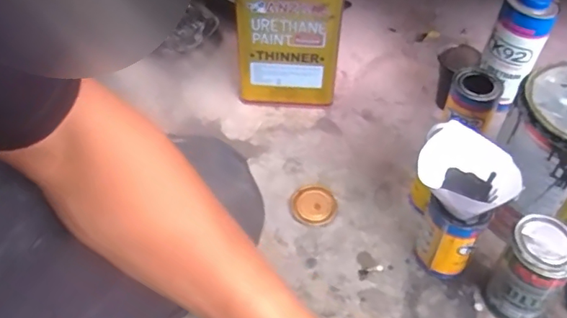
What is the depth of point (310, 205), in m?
0.735
